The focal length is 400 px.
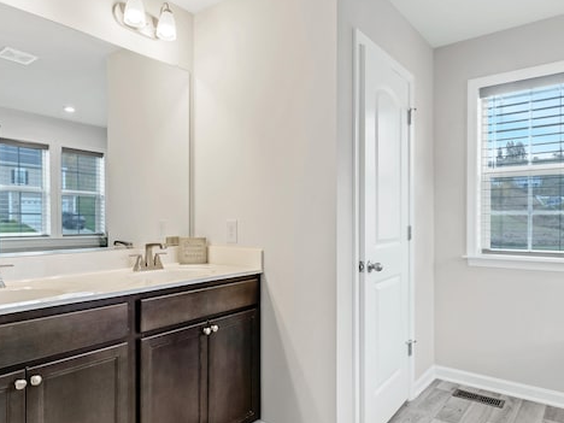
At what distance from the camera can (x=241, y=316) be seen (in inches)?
80.5

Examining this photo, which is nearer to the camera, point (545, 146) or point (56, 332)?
point (56, 332)

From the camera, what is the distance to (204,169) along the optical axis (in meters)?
2.42

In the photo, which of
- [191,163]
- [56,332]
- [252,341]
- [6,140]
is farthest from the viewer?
[191,163]

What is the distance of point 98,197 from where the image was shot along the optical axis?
2073 millimetres

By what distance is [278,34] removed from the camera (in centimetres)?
210

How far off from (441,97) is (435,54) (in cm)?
33

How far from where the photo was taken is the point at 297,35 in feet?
6.65

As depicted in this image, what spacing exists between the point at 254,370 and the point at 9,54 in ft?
6.24

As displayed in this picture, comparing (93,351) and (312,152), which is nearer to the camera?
(93,351)

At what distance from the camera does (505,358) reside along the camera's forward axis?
8.87 feet

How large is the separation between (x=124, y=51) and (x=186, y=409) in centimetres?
181

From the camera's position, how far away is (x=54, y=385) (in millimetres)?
1338

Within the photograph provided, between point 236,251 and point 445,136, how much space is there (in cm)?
181

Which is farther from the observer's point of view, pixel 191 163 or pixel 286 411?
pixel 191 163

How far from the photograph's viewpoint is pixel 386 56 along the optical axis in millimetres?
2303

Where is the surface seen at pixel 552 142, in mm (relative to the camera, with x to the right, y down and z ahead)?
(1735, -439, 2617)

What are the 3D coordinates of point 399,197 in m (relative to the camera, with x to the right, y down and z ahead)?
(0.71, -0.09, 2.45)

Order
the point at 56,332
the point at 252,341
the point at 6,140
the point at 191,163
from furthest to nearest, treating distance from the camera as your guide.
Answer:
the point at 191,163 > the point at 252,341 > the point at 6,140 > the point at 56,332

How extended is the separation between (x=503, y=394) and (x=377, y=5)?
8.45 ft

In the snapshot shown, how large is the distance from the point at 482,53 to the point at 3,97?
2.90 meters

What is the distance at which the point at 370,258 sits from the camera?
209 centimetres

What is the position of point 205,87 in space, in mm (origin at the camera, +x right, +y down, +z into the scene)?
(-463, -747, 2427)
